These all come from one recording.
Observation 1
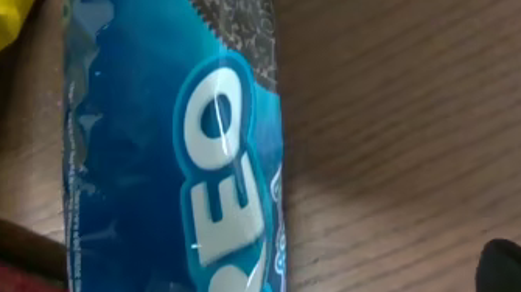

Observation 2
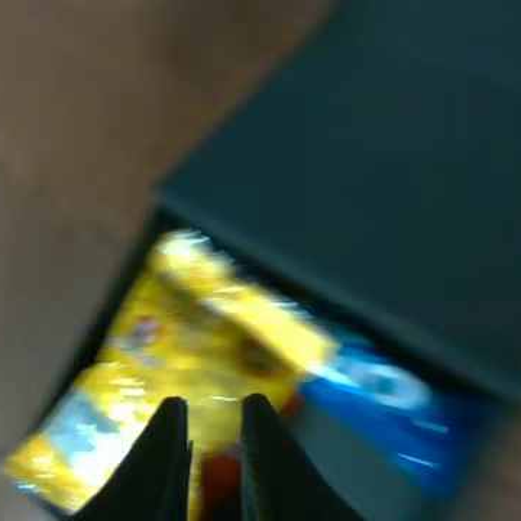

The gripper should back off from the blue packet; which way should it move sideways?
Left.

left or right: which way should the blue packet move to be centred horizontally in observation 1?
Right.

